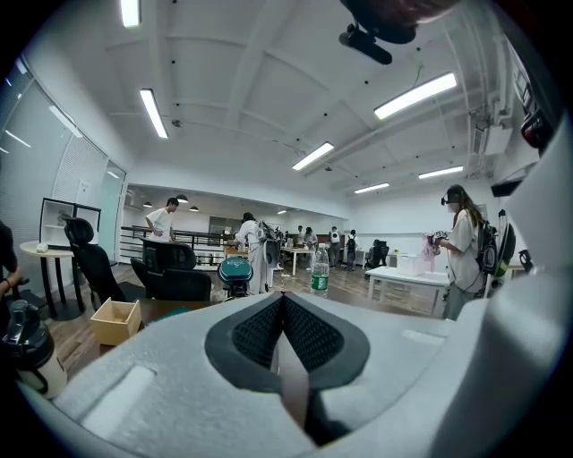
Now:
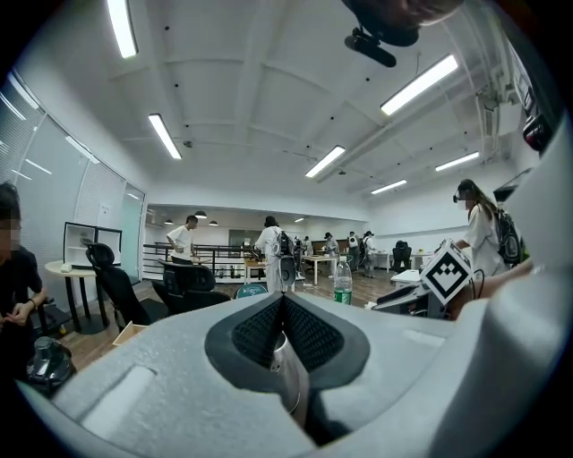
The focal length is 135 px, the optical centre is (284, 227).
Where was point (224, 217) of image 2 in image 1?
[205, 203]
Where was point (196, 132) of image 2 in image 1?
[186, 112]
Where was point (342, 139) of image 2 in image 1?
[332, 137]
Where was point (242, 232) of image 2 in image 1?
[223, 219]
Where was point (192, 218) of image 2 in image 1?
[174, 201]
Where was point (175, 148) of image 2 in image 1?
[162, 127]
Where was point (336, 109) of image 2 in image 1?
[330, 106]
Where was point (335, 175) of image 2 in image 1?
[321, 171]
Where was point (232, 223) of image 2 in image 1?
[213, 210]
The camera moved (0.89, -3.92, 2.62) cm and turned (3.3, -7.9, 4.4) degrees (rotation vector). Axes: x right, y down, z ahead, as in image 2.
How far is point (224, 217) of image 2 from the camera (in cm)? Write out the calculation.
Same point in image 1: (205, 203)
Lens distortion: too large to triangulate
Depth ≈ 515.5 cm
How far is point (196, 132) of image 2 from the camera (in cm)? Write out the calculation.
Same point in image 1: (186, 112)
Lens distortion: too large to triangulate
Depth ≈ 248.9 cm
